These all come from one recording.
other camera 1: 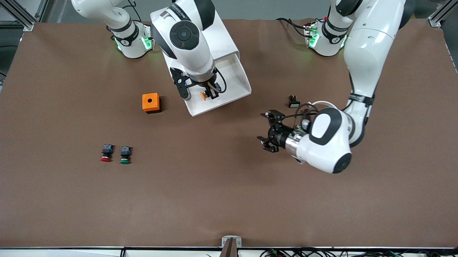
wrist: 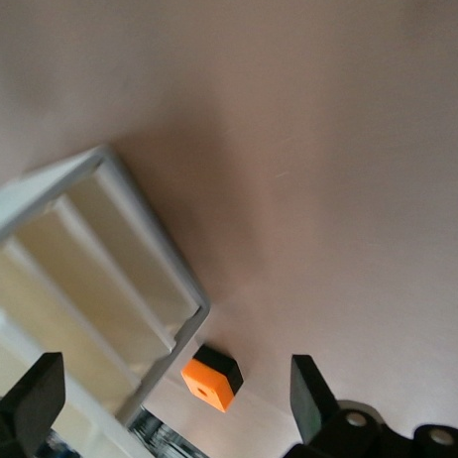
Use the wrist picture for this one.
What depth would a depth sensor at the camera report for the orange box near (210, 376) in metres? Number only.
0.642
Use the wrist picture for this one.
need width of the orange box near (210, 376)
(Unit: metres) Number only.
0.098
